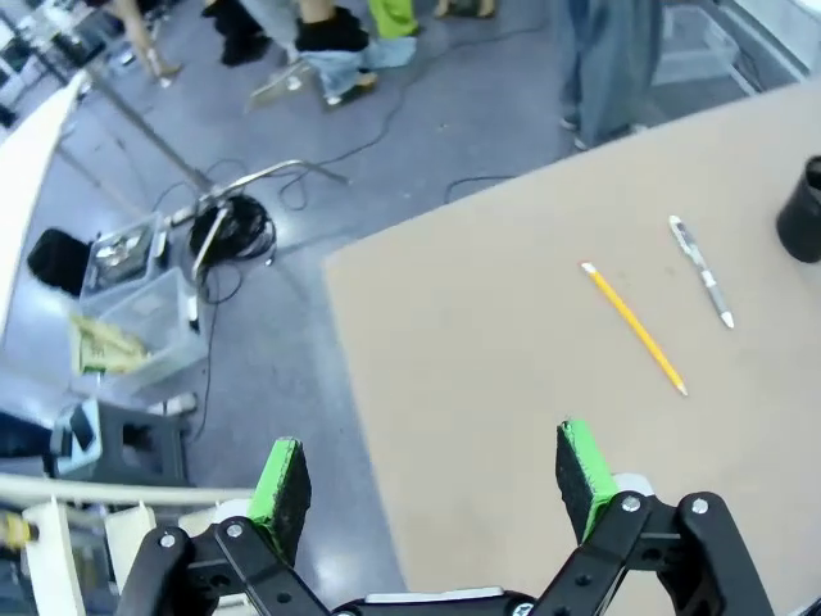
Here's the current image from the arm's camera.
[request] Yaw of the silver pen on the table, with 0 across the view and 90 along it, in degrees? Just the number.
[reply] 76
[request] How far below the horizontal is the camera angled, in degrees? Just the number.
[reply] 61
